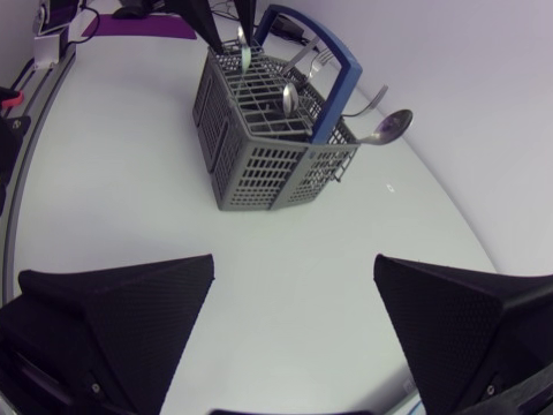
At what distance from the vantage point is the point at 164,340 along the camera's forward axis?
6.6cm

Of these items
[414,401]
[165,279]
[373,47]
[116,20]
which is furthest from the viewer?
[373,47]

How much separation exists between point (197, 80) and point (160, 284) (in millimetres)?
516

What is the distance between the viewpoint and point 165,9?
0.698 meters

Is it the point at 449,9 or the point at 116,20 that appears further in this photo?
the point at 116,20

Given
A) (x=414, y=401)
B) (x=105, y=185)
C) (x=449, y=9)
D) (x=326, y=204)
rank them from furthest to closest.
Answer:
(x=449, y=9) → (x=326, y=204) → (x=105, y=185) → (x=414, y=401)

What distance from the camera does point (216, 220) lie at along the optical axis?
0.300 meters

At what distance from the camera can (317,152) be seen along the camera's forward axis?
0.268m

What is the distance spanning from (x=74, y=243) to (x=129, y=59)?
0.442m

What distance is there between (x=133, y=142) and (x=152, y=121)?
0.187 feet

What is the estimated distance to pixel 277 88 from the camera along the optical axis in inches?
11.57

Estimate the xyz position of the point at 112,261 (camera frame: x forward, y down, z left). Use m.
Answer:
(0.220, 0.055, 0.164)

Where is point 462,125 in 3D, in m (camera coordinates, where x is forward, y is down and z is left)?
(0.562, -0.224, -0.510)

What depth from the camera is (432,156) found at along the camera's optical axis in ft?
2.167

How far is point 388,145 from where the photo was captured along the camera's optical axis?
2.070 ft

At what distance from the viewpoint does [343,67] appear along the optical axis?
7.90 inches

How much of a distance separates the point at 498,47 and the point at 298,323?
793mm

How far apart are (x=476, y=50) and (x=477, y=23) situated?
0.090 m

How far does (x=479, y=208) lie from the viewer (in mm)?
551

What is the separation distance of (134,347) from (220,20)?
1129mm

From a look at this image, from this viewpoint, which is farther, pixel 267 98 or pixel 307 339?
pixel 267 98

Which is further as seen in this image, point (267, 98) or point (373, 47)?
point (373, 47)

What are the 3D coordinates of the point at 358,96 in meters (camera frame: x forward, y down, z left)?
(0.798, -0.376, -0.275)
